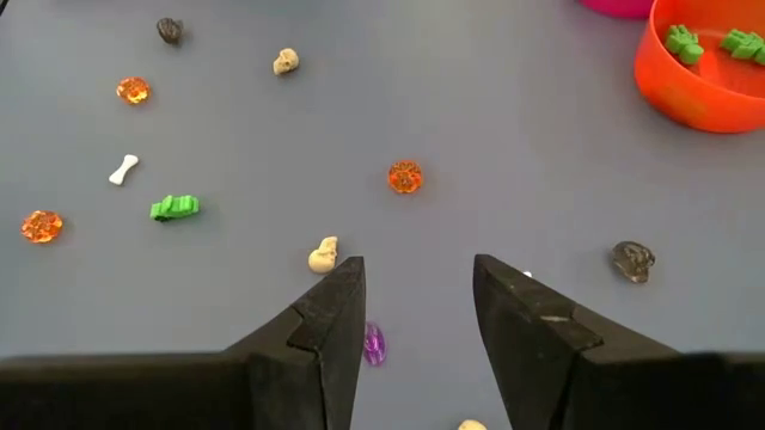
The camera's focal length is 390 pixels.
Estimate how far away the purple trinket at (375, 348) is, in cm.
20.9
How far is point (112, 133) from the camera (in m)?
0.312
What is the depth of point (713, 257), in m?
0.228
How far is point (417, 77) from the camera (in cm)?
30.7
